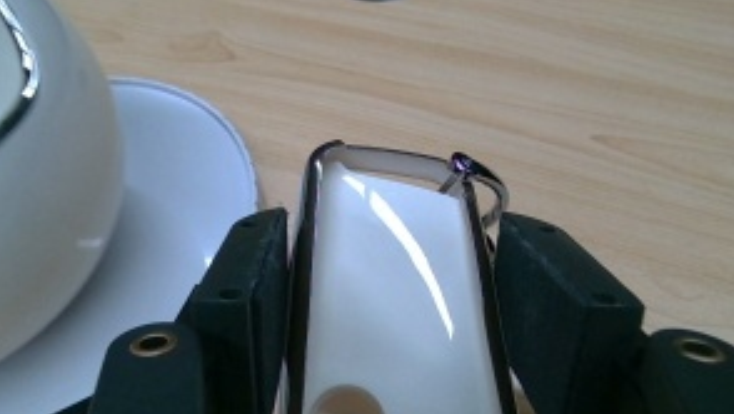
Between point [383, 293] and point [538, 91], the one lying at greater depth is point [538, 91].
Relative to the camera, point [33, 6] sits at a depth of 5.2 in.
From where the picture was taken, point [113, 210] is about 6.2 in away.
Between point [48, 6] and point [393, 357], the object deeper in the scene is point [48, 6].
